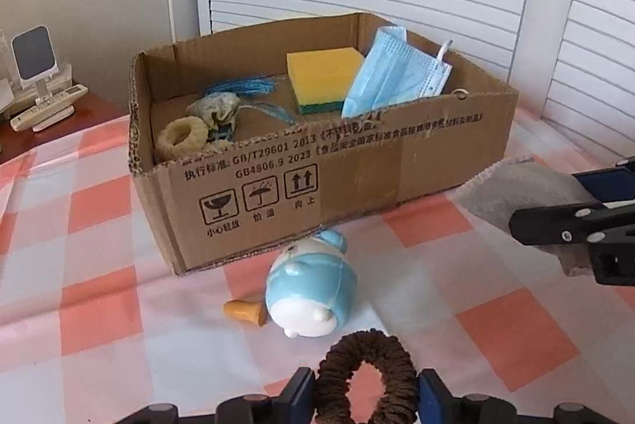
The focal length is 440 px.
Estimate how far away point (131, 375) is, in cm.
19.6
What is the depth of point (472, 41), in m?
0.487
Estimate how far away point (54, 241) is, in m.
0.254
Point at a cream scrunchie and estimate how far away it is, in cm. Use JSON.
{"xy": [182, 134], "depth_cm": 29.4}
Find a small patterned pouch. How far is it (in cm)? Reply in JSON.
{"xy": [213, 107], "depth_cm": 30.5}
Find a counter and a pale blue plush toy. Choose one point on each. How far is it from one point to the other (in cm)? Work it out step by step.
Counter: pixel (81, 304), depth ≈ 22.1 cm
Pale blue plush toy: pixel (311, 292), depth ≈ 19.2 cm
Gap across the image ≈ 14.8 cm
Depth gap = 22.1 − 19.2 = 2.9 cm
Total distance = √(gap across the image² + depth gap²) = √(14.8² + 2.9²) = 15.1 cm
